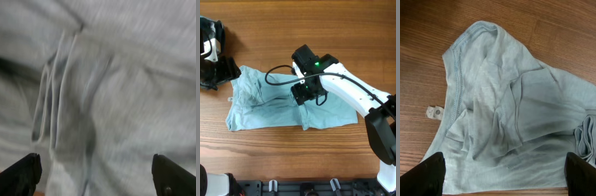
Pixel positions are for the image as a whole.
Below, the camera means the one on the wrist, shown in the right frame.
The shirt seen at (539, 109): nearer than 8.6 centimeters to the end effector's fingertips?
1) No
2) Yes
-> 1
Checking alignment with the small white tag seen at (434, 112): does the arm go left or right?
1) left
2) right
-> 1
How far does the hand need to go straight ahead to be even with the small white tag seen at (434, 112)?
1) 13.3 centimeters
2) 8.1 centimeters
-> 1
